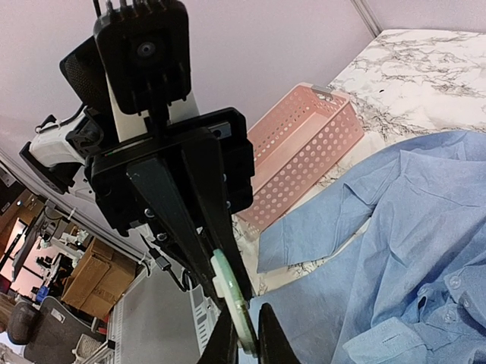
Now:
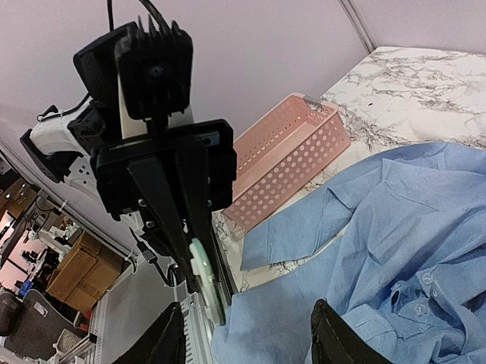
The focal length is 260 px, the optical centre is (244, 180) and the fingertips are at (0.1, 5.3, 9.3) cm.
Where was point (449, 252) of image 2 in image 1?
[477, 252]
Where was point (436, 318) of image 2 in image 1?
[465, 326]
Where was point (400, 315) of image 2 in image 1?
[428, 324]
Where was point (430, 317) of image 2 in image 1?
[460, 325]
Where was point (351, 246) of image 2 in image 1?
[372, 246]
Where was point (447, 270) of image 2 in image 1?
[475, 272]
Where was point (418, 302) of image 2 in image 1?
[446, 308]
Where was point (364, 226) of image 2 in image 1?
[385, 224]
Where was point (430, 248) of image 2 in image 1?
[456, 247]
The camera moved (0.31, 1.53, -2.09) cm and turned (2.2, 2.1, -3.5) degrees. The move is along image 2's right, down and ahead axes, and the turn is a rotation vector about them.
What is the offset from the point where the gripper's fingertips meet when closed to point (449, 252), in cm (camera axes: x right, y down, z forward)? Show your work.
In image 1: (477, 252)
Lens distortion: too large to triangulate
Depth by eye ~ 18.4 cm
Right of the camera ~ 19.3 cm
Down from the camera ~ 6.7 cm
Offset = (right, down, depth) - fingertips = (19.3, 6.7, 18.4) - (0.1, 5.3, 9.3) = (19.2, 1.4, 9.1) cm
Is that point where the fingertips would close? no
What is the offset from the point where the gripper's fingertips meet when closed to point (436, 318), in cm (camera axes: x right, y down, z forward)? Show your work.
In image 1: (465, 326)
Lens distortion: too large to triangulate
Depth by eye ~ 14.6 cm
Right of the camera ~ 15.3 cm
Down from the camera ~ 11.0 cm
Offset = (right, down, depth) - fingertips = (15.3, 11.0, 14.6) - (0.1, 5.3, 9.3) = (15.2, 5.7, 5.3) cm
Is that point where the fingertips would close? no
